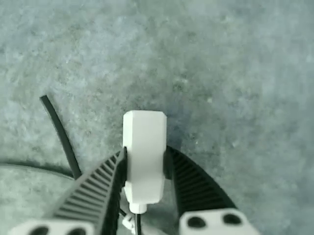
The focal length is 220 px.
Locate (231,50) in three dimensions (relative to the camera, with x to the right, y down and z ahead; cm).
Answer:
(4.8, -3.9, 13.5)

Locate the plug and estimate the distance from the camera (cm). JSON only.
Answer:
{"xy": [145, 147], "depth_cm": 12.0}

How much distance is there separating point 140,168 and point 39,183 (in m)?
0.07

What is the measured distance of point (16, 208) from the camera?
149mm

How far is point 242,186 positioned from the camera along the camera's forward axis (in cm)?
13.5

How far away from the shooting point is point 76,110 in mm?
142

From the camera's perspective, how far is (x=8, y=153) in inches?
5.92

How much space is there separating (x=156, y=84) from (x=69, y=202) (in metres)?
0.08

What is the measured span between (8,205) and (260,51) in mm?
190

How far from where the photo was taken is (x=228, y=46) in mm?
135

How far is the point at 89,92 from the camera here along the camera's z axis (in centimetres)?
14.1

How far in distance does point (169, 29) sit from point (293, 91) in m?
0.08

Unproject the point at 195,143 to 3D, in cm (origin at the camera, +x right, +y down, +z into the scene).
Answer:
(2.7, 1.7, 13.8)

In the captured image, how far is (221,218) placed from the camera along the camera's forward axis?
0.247ft

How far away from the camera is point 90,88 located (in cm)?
14.1
